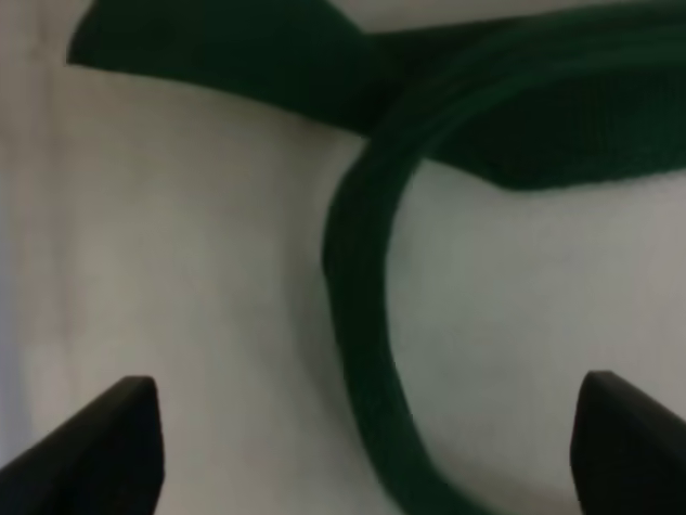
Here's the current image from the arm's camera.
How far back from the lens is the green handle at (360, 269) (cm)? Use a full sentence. Relative to the camera, the green handle at (360, 269) sits at a depth of 18.8 centimeters.
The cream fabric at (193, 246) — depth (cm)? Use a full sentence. In this image, the depth of the cream fabric at (193, 246) is roughly 19.2 centimeters.
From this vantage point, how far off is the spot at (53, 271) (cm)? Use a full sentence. The spot at (53, 271) sits 19.3 centimeters from the camera.
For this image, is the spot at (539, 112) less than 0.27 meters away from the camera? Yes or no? Yes.
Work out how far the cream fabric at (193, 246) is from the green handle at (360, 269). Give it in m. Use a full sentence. Between the cream fabric at (193, 246) and the green handle at (360, 269), the distance is 0.049 meters.
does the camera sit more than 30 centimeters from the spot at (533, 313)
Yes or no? No.
